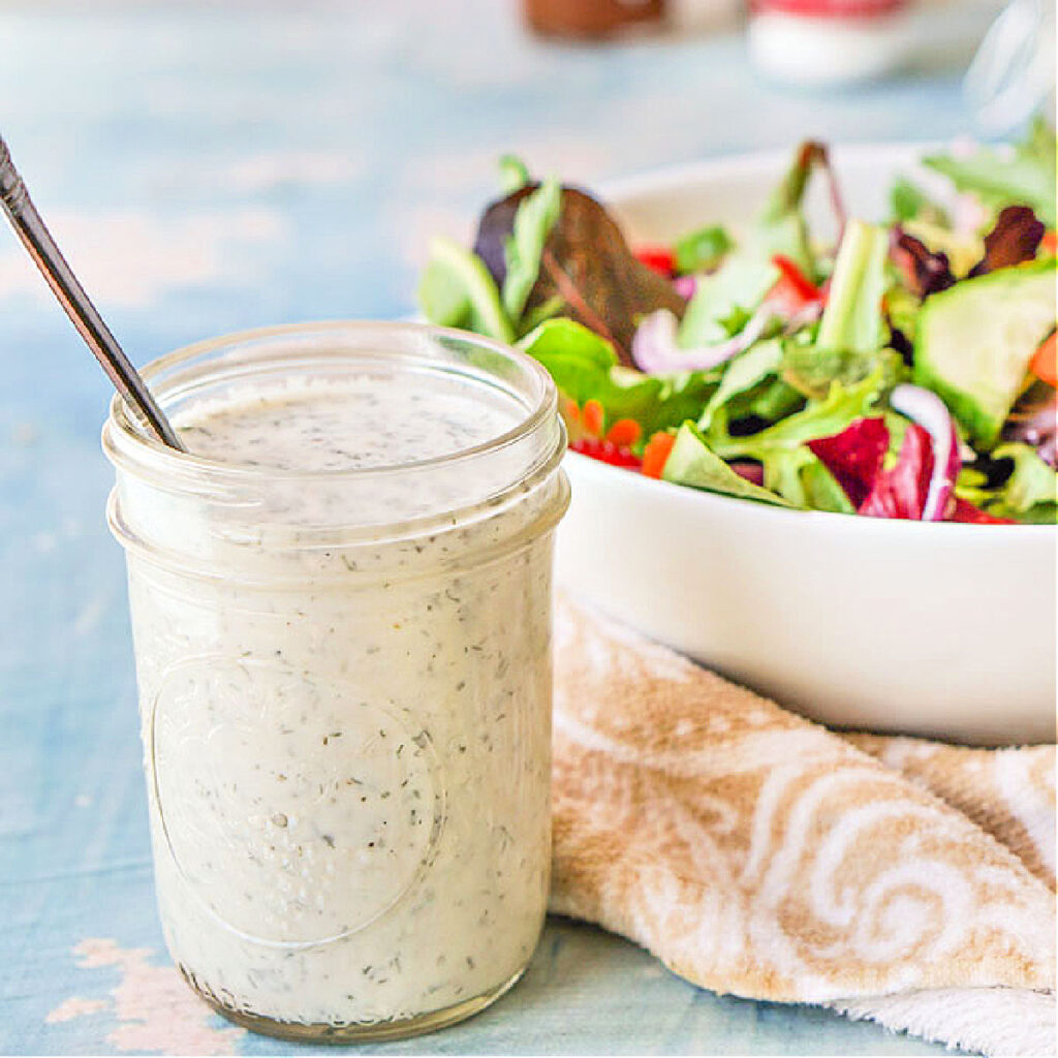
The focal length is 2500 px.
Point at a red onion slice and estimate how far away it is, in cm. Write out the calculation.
Location: (694, 358)
Edges: (631, 350), (763, 333)
Apparent span = sqrt((763 - 631)^2 + (350 - 333)^2) = 133 px
True span: about 2.6 cm
Depth = focal length * true span / apparent span = 2500 * 2.6 / 133 = 48.9 cm
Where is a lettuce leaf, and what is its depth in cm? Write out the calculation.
Location: (613, 379)
Edges: (522, 339), (699, 412)
Apparent span = sqrt((699 - 522)^2 + (412 - 339)^2) = 191 px
True span: about 3.7 cm
Depth = focal length * true span / apparent span = 2500 * 3.7 / 191 = 48.4 cm
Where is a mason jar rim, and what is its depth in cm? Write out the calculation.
Location: (194, 466)
Edges: (102, 431), (550, 380)
Apparent span = sqrt((550 - 102)^2 + (431 - 380)^2) = 451 px
True span: about 6.9 cm
Depth = focal length * true span / apparent span = 2500 * 6.9 / 451 = 38.2 cm
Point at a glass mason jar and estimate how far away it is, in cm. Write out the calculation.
Location: (346, 688)
Edges: (341, 322), (351, 1037)
Apparent span = sqrt((351 - 341)^2 + (1037 - 322)^2) = 715 px
True span: about 11.1 cm
Depth = focal length * true span / apparent span = 2500 * 11.1 / 715 = 38.8 cm
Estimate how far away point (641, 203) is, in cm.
57.5
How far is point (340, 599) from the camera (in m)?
0.37
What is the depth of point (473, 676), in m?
0.39
